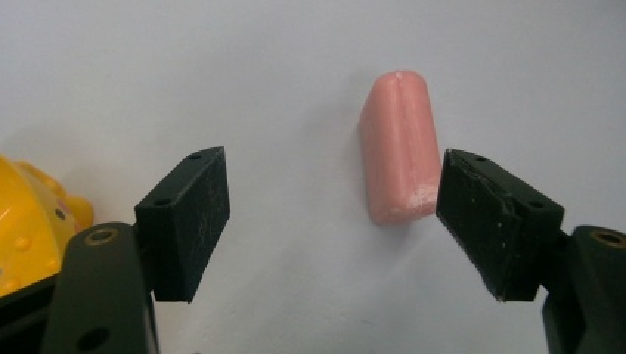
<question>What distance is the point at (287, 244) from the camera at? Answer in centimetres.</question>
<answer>19.4 cm</answer>
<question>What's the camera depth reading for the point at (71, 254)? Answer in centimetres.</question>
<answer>6.5 cm</answer>
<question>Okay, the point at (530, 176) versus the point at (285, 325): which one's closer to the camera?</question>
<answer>the point at (285, 325)</answer>
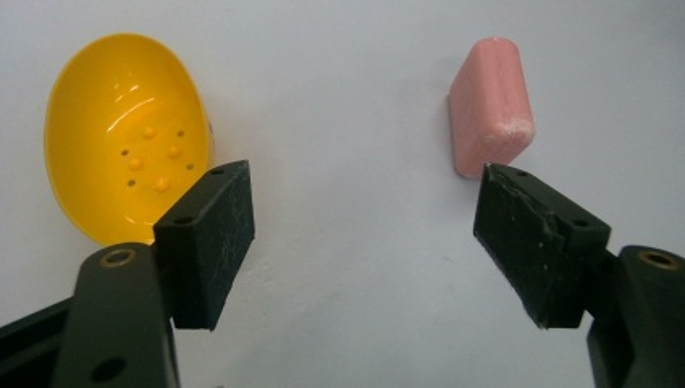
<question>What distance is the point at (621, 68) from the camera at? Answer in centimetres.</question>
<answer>29.1 cm</answer>
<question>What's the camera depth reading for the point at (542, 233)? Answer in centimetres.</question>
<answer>7.9 cm</answer>
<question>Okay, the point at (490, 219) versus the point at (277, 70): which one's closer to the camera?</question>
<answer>the point at (490, 219)</answer>
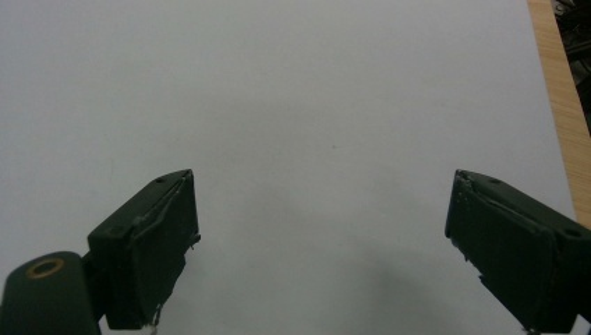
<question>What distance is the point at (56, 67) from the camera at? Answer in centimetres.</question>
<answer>16.5 cm</answer>
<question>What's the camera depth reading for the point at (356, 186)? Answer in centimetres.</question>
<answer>14.4 cm</answer>
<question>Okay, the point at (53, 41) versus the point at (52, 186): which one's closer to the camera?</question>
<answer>the point at (52, 186)</answer>
